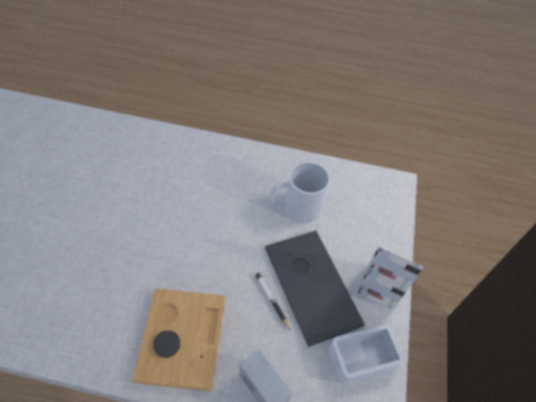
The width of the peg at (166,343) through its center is 4.7 cm.
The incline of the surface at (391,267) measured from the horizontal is 90 degrees.
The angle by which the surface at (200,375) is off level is 0 degrees.
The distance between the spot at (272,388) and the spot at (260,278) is 22.4 cm.
